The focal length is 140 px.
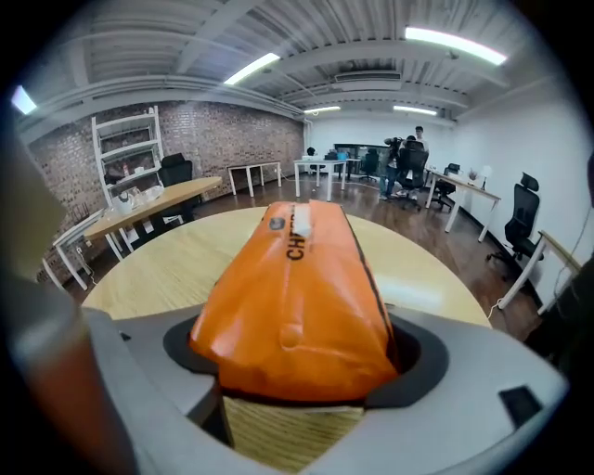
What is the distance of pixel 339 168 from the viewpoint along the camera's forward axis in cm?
481.3

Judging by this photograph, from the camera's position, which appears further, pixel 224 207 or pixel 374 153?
pixel 374 153

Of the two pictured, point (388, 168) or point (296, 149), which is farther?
point (296, 149)

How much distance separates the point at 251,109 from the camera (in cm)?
307.0

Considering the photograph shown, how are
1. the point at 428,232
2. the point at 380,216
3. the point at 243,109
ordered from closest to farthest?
the point at 428,232 < the point at 380,216 < the point at 243,109

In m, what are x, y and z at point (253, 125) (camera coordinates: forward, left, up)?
(3.346, 1.274, 3.114)

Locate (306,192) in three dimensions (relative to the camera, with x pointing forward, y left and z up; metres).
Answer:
(3.214, -0.203, 0.971)

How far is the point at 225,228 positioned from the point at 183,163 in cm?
218.2

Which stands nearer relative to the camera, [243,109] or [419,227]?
[419,227]

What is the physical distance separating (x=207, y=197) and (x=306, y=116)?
15.762 feet

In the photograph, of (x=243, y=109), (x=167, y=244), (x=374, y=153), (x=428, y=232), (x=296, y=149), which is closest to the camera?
(x=167, y=244)

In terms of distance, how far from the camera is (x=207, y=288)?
5.52 inches

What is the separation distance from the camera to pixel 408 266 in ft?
0.509

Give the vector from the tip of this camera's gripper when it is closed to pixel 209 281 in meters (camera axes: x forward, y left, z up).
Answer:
(0.042, 0.101, -0.005)

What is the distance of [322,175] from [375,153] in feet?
7.155

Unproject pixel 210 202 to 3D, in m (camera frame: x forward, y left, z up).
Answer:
(3.009, 2.114, 0.746)

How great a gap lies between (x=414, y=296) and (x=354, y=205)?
2498 millimetres

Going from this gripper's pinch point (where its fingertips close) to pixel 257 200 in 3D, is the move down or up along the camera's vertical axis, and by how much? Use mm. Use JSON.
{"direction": "up", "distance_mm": 748}

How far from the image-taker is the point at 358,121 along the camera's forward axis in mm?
3955

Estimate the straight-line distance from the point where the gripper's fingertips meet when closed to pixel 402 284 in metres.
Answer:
0.130

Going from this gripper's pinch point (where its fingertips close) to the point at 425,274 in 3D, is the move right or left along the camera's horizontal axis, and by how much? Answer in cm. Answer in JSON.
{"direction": "right", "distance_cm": 17.1}

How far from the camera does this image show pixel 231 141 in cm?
296.6

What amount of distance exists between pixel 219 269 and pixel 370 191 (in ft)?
12.552

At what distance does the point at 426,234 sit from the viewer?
1.488 metres

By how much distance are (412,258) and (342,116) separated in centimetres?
610.4

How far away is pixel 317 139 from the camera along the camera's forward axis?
16.868 ft

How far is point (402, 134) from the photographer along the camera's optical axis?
338.1cm
